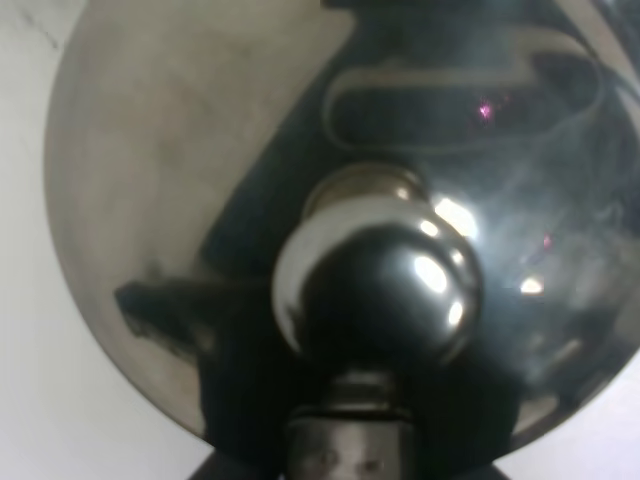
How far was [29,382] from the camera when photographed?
27.8 centimetres

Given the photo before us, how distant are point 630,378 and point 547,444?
4.4 cm

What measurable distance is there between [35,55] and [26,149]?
0.037m

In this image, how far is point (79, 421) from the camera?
0.281 metres

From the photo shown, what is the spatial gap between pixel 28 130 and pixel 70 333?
0.088 meters

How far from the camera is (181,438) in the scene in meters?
0.278

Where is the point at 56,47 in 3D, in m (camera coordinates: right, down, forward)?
(-0.099, -0.071, 0.231)

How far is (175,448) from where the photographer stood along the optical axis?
280mm

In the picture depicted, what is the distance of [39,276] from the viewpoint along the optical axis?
0.261 metres

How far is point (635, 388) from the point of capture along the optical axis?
245mm

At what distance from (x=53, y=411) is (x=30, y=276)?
6.6cm

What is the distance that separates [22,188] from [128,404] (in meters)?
0.105

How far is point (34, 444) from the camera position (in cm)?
28.8

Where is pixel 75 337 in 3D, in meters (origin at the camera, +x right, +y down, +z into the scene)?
(-0.107, 0.044, 0.269)

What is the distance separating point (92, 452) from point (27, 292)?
0.082 m

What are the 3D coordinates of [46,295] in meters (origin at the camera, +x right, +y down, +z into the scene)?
(-0.117, 0.025, 0.264)

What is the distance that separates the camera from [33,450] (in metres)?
0.289

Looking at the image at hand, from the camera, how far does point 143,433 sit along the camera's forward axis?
0.917 ft
